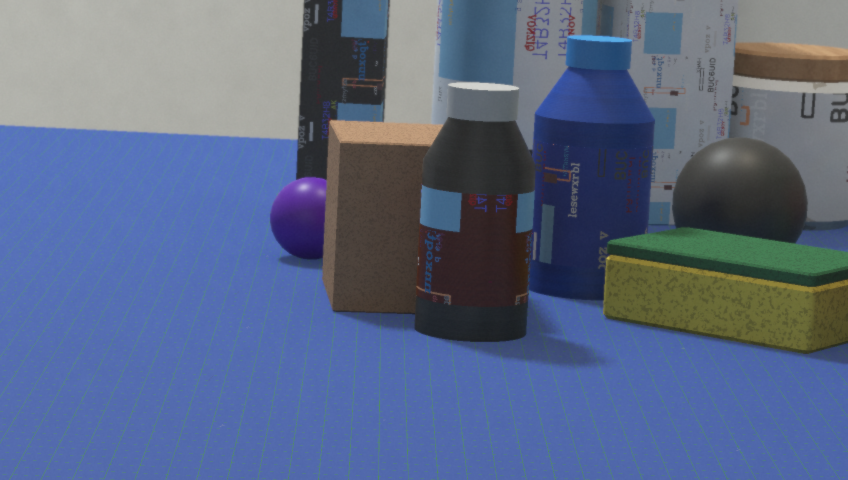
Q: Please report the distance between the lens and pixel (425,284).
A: 3.7 ft.
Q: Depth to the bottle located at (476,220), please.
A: 3.7 ft or so.
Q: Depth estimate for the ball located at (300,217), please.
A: I'd say 4.2 ft.
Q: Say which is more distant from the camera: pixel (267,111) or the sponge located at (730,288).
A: Pixel (267,111) is farther.
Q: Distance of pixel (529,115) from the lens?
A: Roughly 4.8 ft.
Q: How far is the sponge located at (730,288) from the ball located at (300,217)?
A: Roughly 0.8 ft.
